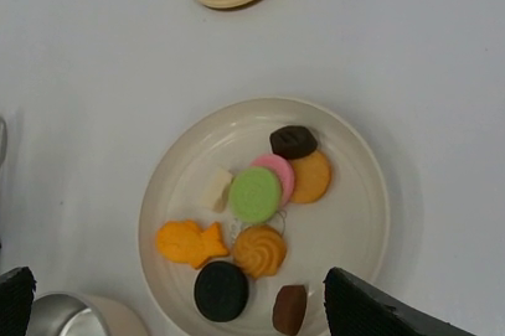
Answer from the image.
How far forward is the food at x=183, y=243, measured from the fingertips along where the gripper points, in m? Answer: 0.150 m.
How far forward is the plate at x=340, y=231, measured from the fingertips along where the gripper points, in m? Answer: 0.132 m.
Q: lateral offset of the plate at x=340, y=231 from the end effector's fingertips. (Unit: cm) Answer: 11.5 cm right.
